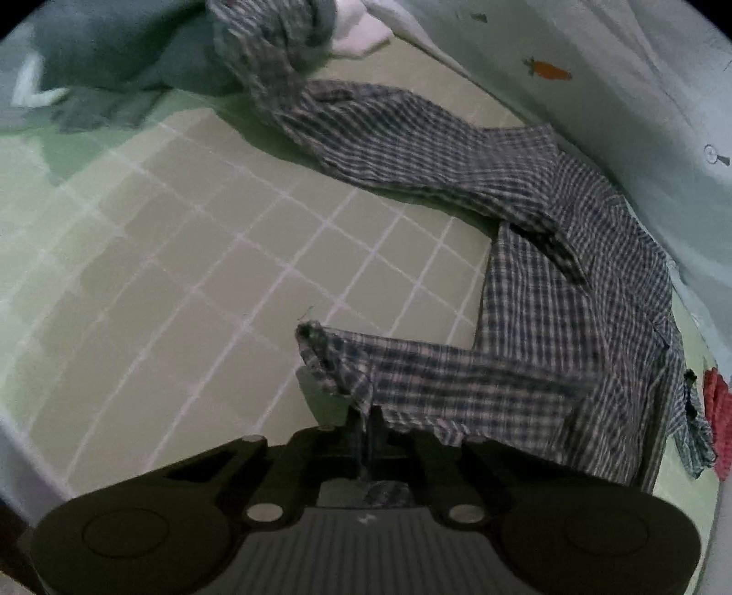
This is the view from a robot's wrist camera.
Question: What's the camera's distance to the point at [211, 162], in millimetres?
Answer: approximately 211 millimetres

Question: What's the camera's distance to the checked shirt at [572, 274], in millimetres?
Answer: approximately 274 millimetres

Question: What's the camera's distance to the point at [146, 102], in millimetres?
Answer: approximately 200 millimetres

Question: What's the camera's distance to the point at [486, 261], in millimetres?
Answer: approximately 270 millimetres

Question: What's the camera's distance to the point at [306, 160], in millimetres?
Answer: approximately 240 millimetres

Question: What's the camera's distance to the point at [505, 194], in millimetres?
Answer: approximately 271 millimetres

